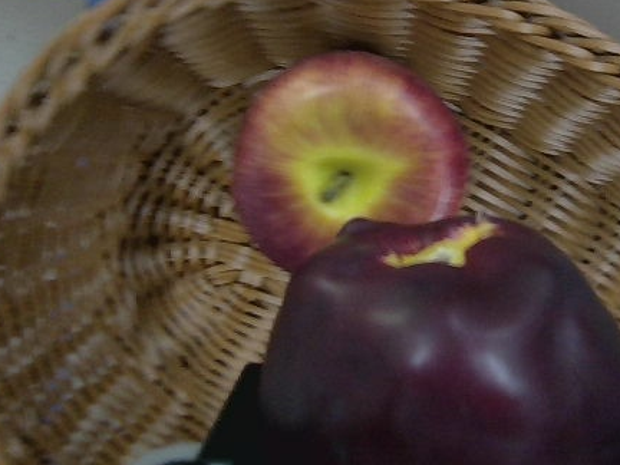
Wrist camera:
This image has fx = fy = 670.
how much do we shift the wrist sideways to center the fingers on the maroon apple at (461, 373)
Reply in plain English.
The arm's lateral step to align the jaws with the maroon apple at (461, 373) is 0.1 cm to the right.

Gripper aimed at the red apple at (348, 158), within 4 cm? Yes or no?
No

Depth to the red apple at (348, 158), please. Reply in plain English.
In camera coordinates, the red apple at (348, 158) has a depth of 19.5 cm.

